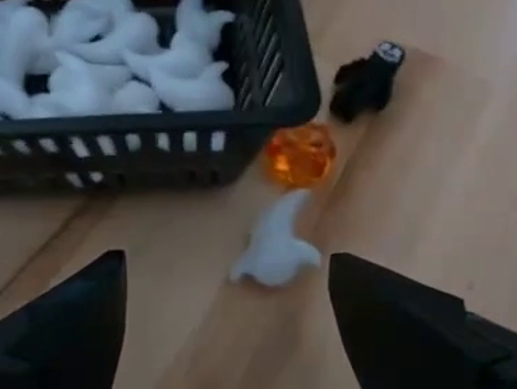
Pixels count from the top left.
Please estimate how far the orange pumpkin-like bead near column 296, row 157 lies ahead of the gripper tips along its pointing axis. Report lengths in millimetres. 48 mm
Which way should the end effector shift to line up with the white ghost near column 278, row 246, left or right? right
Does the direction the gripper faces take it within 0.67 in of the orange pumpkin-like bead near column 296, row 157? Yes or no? no
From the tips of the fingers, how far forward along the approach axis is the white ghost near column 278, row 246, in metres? 0.025 m
